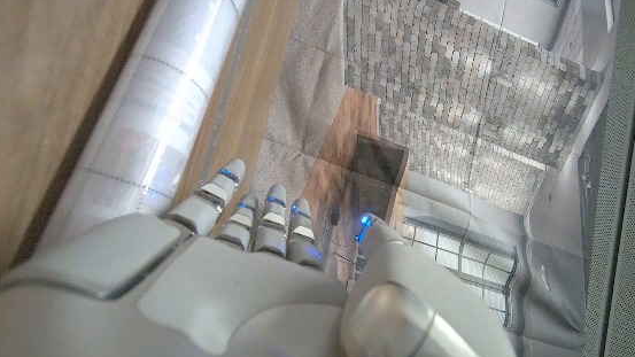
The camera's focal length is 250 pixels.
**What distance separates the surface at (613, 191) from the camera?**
61.9 centimeters

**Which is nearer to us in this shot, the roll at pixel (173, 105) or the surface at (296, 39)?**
the roll at pixel (173, 105)

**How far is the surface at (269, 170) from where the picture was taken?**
53.7 centimeters

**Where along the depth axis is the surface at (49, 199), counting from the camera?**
9.9 centimeters

